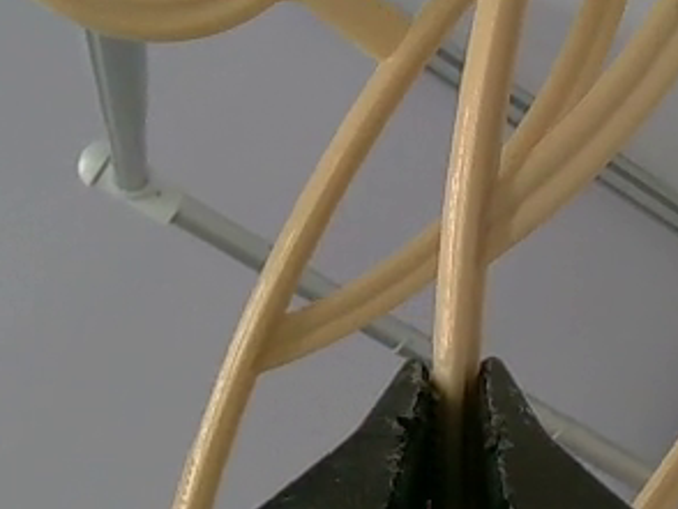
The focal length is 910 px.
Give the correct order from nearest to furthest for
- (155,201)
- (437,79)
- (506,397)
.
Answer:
(506,397)
(155,201)
(437,79)

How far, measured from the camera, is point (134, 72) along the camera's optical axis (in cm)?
31.8

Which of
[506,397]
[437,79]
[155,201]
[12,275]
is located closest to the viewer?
[506,397]

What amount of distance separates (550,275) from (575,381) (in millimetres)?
113

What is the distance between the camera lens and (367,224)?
0.881 metres

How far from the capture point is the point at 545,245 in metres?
0.913

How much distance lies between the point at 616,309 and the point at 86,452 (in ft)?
1.740

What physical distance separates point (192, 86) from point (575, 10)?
0.357 meters

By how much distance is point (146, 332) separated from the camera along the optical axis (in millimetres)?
841

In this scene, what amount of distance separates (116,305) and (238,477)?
0.191 metres

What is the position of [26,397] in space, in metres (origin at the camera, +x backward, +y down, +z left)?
(-0.821, 0.123, 0.264)

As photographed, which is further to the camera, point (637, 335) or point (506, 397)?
point (637, 335)

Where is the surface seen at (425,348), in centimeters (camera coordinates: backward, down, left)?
(-60.7, 6.3, -5.9)

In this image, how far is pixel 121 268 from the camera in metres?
0.841

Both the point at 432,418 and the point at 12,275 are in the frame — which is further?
the point at 12,275

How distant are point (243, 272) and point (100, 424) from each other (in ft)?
0.594

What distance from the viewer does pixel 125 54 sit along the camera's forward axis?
0.294 m

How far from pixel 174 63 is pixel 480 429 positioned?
0.783 metres

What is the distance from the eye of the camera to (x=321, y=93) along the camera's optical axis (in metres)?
0.880

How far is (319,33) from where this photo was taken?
88.3 cm

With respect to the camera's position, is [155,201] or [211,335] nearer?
[155,201]

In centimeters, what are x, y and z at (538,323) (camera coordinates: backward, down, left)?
(-90.7, 7.1, -20.4)

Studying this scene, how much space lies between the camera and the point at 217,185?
0.858m
